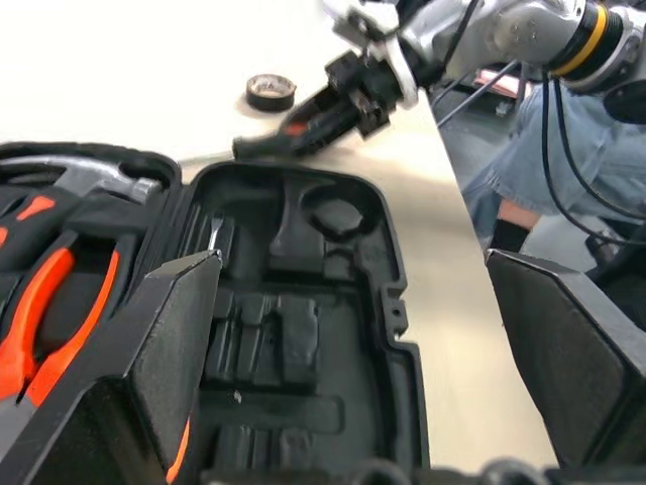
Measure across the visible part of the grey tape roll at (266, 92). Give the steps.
Actual size: about 4.4 cm
Edge pixels: (246, 89), (293, 97)
Apparent size = sqrt((293 - 246)^2 + (97 - 89)^2) = 48 px
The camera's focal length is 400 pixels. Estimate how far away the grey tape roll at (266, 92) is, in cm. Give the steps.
Distance from the camera = focal length * actual size / apparent size = 400 * 4.4 / 48 = 36.7 cm
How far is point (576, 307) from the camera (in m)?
0.07
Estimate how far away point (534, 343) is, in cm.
8.1
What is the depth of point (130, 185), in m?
0.27
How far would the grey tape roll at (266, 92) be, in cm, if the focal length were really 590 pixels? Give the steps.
Distance from the camera = focal length * actual size / apparent size = 590 * 4.4 / 48 = 54.1 cm
